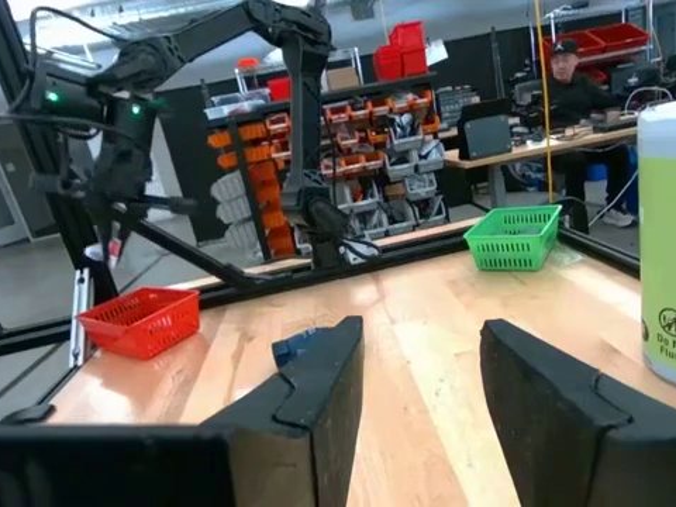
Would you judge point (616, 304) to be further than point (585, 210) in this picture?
No

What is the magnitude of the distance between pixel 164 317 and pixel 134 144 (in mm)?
226

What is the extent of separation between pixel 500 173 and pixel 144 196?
2261 millimetres

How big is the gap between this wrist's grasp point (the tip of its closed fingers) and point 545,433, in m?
0.042

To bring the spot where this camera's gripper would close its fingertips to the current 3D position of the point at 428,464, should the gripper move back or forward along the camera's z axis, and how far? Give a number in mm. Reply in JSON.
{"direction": "forward", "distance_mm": 219}

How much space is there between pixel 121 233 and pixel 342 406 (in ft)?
1.991

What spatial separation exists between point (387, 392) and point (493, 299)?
214mm

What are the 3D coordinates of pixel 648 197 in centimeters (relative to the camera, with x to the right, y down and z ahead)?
(23.3, -4.2, 32.2)

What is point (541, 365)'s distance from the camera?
73 millimetres

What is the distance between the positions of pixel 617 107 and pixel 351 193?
184.7cm

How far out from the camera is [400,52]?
2.246 meters

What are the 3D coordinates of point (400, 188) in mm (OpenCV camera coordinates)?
(339, -349, 2417)

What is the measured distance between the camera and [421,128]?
7.608 feet

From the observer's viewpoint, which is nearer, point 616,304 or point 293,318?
point 616,304

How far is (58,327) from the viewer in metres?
0.768

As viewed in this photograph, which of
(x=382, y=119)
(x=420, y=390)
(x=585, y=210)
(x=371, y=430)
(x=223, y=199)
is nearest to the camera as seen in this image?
(x=371, y=430)

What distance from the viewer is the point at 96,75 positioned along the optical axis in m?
0.568

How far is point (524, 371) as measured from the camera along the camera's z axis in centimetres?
7.4

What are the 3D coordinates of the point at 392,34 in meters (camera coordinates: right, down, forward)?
(0.271, -1.078, 2.228)

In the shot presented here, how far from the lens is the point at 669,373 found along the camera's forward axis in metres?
0.339

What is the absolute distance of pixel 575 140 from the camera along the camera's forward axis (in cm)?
229.6

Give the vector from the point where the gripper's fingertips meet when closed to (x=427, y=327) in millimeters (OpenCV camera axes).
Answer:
(87, 68, 423)

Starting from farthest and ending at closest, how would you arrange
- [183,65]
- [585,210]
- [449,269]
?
1. [585,210]
2. [449,269]
3. [183,65]

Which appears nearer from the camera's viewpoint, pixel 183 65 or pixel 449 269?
pixel 183 65

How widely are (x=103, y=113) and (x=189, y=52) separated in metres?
0.136

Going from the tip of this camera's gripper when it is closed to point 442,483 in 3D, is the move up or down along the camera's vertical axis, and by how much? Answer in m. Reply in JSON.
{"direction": "down", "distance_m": 0.139}

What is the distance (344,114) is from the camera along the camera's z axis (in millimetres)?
2313
